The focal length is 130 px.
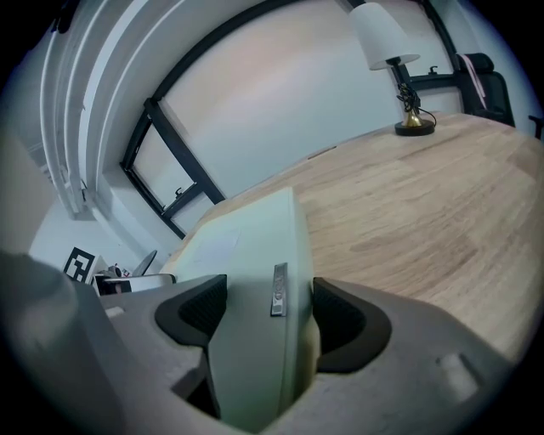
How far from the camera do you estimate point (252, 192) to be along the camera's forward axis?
0.487m

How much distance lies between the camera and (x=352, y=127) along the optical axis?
2.067 ft

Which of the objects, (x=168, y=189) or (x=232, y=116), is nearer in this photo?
(x=232, y=116)

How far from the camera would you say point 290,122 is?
0.685m

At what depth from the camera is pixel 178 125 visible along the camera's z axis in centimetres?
75.1

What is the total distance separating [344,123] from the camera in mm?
626

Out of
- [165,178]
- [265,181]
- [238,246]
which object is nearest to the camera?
[238,246]

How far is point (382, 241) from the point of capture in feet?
0.355

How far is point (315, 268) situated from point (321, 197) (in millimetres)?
141

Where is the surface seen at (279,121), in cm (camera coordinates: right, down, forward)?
(5.2, -58.9, 68.8)

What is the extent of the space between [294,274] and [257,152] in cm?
89.2

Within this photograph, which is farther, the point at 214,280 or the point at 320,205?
the point at 320,205

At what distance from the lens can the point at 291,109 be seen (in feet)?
2.086

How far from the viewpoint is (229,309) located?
0.276ft

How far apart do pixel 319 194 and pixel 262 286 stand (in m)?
0.205

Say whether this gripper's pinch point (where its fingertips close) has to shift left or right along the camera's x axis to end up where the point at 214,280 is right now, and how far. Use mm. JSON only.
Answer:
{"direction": "left", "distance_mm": 31}

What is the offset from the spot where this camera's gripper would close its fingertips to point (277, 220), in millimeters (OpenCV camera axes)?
(14, -49, 20)

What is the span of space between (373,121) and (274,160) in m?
0.710

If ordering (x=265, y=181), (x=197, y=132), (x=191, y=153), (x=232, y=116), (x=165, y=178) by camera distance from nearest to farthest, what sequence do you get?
1. (x=265, y=181)
2. (x=232, y=116)
3. (x=197, y=132)
4. (x=191, y=153)
5. (x=165, y=178)

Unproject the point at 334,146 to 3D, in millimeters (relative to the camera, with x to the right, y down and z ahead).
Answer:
(245, -268, 429)

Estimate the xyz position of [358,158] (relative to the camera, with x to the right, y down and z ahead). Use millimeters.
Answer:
(215, -143, 265)

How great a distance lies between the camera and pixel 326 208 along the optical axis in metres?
0.196

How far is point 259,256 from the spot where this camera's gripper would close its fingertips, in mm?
19

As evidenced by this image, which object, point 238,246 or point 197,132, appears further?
point 197,132

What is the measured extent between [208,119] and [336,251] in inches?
41.47

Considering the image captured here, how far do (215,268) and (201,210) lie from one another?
125.4 centimetres

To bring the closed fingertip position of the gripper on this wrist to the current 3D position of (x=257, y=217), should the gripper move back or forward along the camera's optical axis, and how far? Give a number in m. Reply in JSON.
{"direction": "forward", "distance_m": 0.037}
